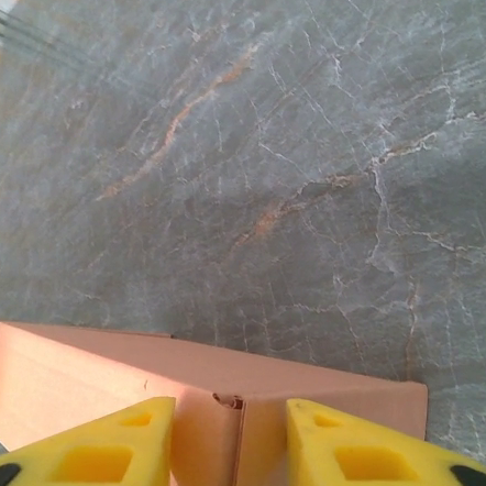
Input: In the left-right direction, how far is the paper box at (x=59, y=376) from the fingers? [centimeters]
Output: 5.7 centimetres to the left
Input: how much further does the gripper need to advance to be level with the paper box
[centimeters]
Output: 3.9 centimetres
